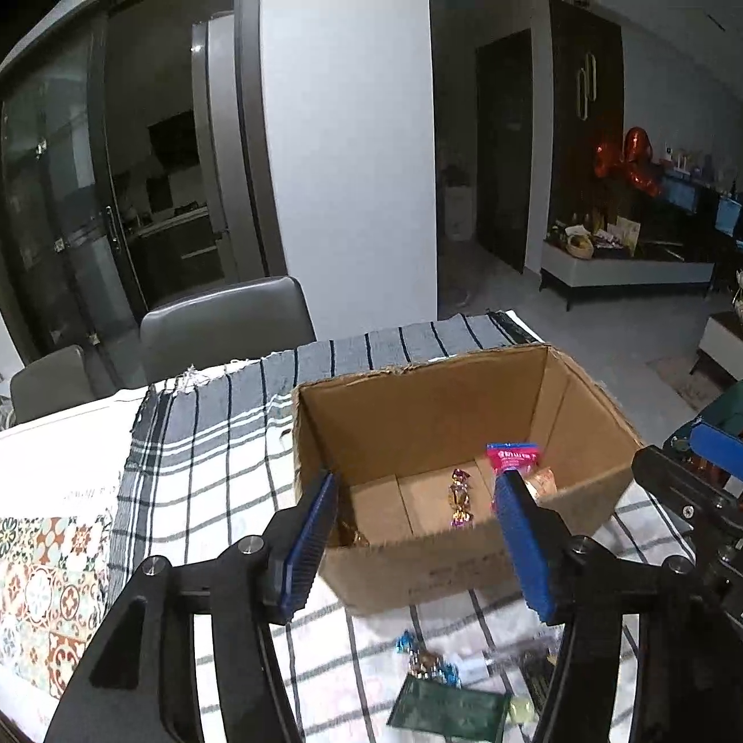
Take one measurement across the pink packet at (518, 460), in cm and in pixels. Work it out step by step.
Real span ≈ 5.4 cm
Opposite edges: (488, 460), (539, 460)
Apparent span = 539 - 488 = 51 px
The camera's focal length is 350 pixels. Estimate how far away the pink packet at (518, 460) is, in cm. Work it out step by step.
Depth = focal length × real span / apparent span = 350 × 5.4 / 51 = 37.1 cm
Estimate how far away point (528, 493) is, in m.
0.10
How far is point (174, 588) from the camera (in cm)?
6.0
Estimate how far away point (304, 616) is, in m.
0.26
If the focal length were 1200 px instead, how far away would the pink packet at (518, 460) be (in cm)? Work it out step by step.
Depth = focal length × real span / apparent span = 1200 × 5.4 / 51 = 127.1 cm
